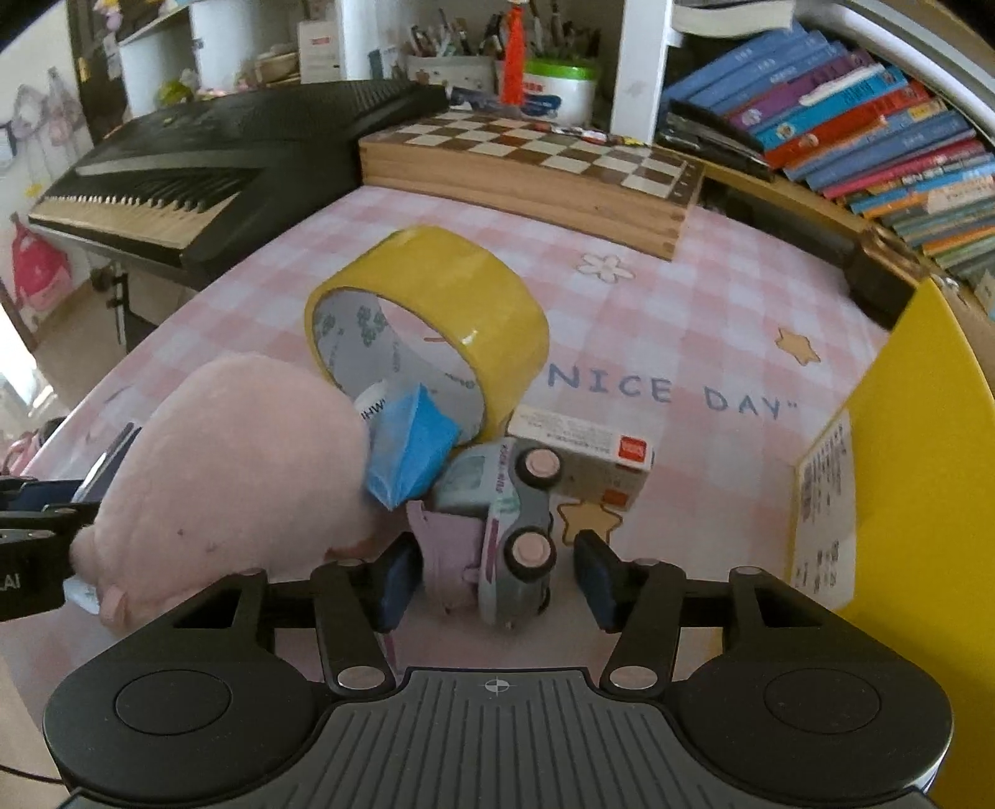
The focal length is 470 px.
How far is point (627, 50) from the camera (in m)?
0.307
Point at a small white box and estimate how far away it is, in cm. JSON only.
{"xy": [606, 465], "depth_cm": 16.3}
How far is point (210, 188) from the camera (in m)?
0.362
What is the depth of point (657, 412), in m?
0.216
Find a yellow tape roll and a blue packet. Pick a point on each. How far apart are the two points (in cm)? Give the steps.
Yellow tape roll: at (423, 268), depth: about 14.6 cm
Blue packet: at (412, 436), depth: about 13.6 cm
Difference across the image: about 5.5 cm
Depth difference = 14.6 - 13.6 = 1.0 cm
Straight-line distance = sqrt(difference across the image^2 + depth difference^2) = sqrt(5.5^2 + 1.0^2) = 5.6 cm
